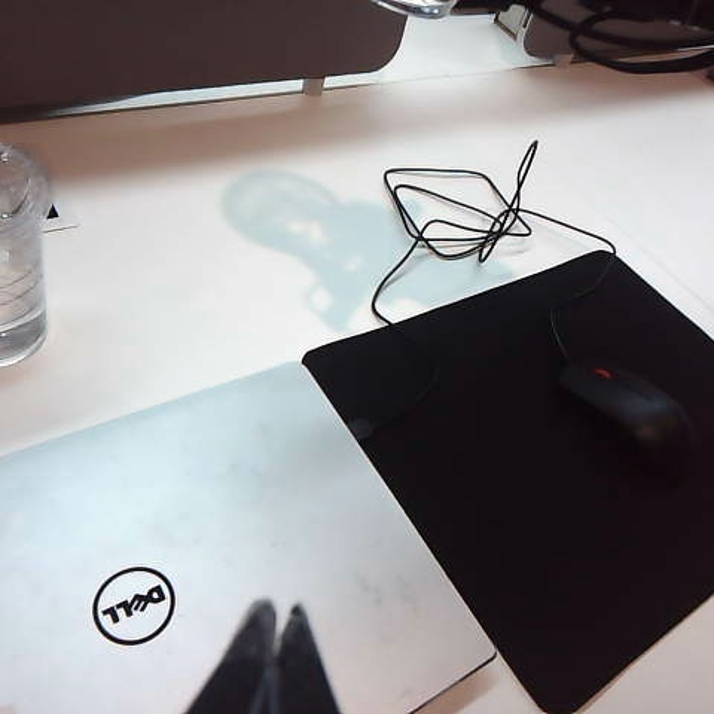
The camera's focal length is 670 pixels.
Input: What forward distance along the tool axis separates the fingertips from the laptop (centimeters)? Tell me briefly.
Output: 19.2 cm more.
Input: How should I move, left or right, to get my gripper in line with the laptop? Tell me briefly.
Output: Left, no doubt.
